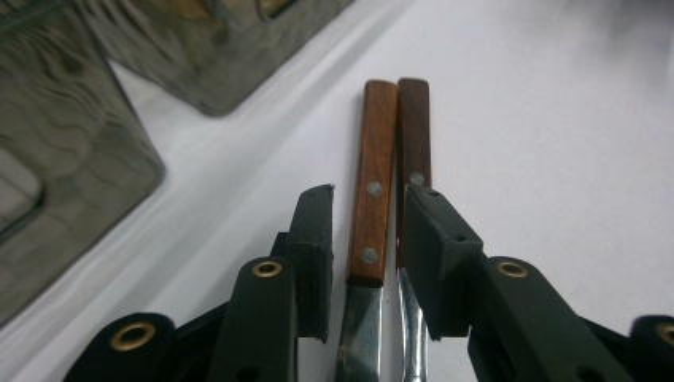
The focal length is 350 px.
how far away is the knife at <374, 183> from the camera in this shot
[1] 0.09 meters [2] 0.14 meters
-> 2
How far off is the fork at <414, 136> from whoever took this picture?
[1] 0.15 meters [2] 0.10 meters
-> 1
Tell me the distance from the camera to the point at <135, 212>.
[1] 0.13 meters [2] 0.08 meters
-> 1
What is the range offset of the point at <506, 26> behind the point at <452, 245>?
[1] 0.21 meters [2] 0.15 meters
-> 2
